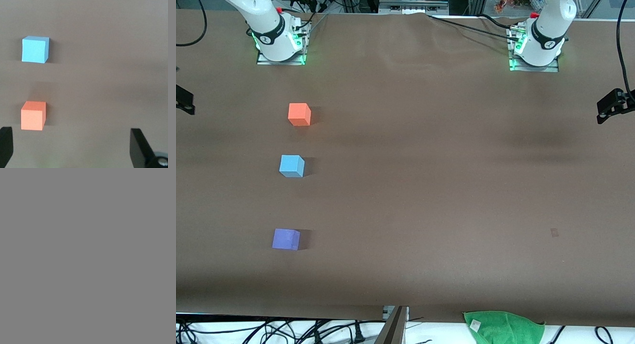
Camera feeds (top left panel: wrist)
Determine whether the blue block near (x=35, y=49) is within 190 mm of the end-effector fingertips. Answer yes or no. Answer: no
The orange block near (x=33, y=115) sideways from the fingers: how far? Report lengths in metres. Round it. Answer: Best guess: 0.14 m to the left.
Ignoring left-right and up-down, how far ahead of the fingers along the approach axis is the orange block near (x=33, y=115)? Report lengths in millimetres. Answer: 390 mm along the approach axis.
